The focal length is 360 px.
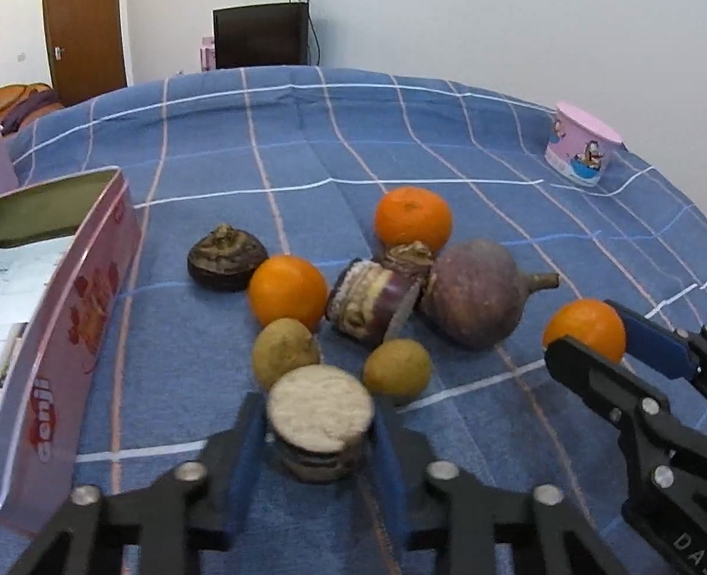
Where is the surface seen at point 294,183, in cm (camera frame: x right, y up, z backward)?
(-4.3, 7.8, -25.8)

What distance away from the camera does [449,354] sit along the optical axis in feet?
0.520

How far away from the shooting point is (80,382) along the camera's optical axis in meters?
0.111

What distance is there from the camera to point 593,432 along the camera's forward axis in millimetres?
133

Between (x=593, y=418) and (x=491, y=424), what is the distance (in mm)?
63

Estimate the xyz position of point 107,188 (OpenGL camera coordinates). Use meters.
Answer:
(-0.127, 0.055, -0.151)

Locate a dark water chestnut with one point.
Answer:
[226,259]

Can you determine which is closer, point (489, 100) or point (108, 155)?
point (108, 155)

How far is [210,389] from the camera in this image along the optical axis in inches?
5.10

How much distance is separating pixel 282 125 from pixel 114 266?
0.791 feet

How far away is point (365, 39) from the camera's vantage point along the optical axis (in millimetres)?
1241

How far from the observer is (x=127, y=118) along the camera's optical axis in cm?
29.3

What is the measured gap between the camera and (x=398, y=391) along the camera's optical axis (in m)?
0.128

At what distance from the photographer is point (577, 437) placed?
0.428ft

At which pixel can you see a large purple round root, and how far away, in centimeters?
(476,294), 13.7 centimeters

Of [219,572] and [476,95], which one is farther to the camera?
[476,95]

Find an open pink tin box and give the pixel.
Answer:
(87,300)

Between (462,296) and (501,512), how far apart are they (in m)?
0.089

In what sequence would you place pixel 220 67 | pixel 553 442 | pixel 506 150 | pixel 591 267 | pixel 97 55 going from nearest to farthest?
pixel 553 442 → pixel 591 267 → pixel 506 150 → pixel 220 67 → pixel 97 55

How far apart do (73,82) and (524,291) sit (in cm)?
437.8
